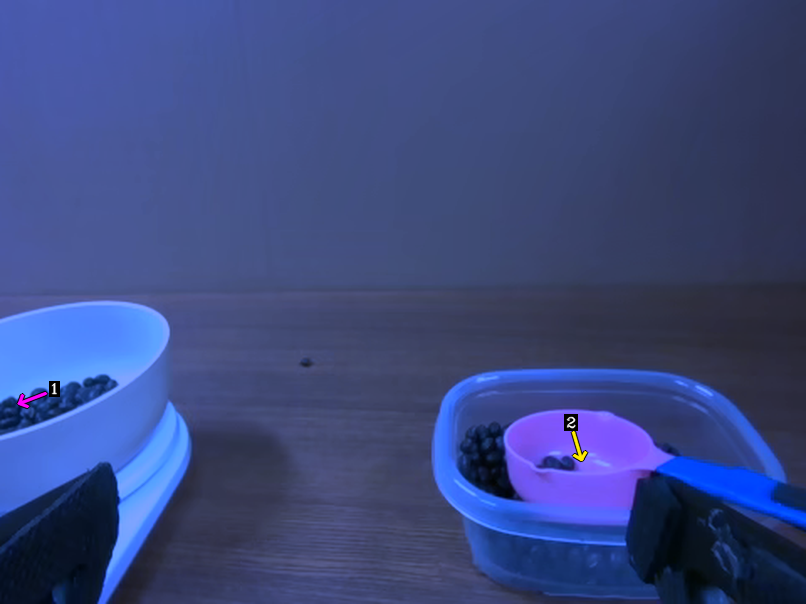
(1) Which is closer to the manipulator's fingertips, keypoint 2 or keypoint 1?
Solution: Keypoint 2.
